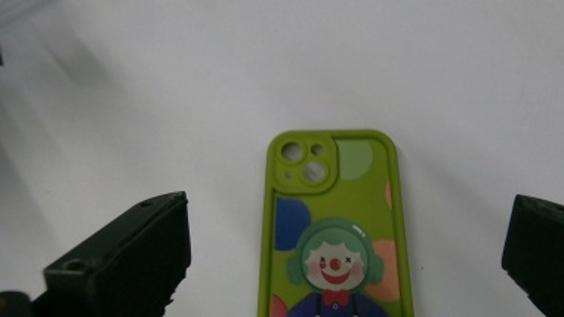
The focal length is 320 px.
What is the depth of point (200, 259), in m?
0.177
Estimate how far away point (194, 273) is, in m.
0.174
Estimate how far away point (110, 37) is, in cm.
24.7
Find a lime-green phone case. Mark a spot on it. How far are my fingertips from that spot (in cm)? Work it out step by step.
Where the fingertips would meet: at (338, 196), depth ~ 11.2 cm
Lime-green phone case: at (336, 310), depth ~ 15.4 cm
Ahead = object depth - fingertip depth = 15.4 - 11.2 = 4.2 cm
Right of the fingertips ~ 0.2 cm
Down from the fingertips ~ 5.7 cm
Straight-line distance = sqrt(ahead**2 + right**2 + down**2) = sqrt(4.2**2 + 0.2**2 + 5.7**2) = 7.1 cm
